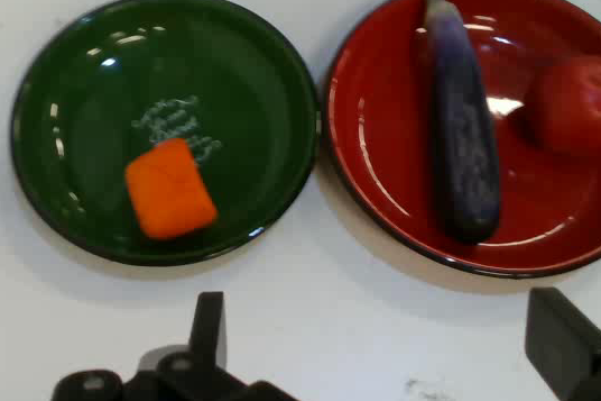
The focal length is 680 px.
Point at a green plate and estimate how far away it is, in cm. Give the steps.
Pixel: (68, 181)
Edges: (10, 129), (319, 129)
Apparent span = 319 - 10 = 309 px
Real span: about 22.1 cm
Distance from the camera = focal length * real span / apparent span = 680 * 22.1 / 309 = 48.6 cm
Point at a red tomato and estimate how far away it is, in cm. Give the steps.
Pixel: (571, 102)
Edges: (563, 58), (563, 155)
Apparent span = 155 - 58 = 97 px
Real span: about 7.0 cm
Distance from the camera = focal length * real span / apparent span = 680 * 7.0 / 97 = 49.1 cm
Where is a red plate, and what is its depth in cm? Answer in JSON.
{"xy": [382, 213], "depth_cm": 46.6}
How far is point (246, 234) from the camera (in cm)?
45.8
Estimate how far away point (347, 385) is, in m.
0.45
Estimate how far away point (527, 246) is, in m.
0.48
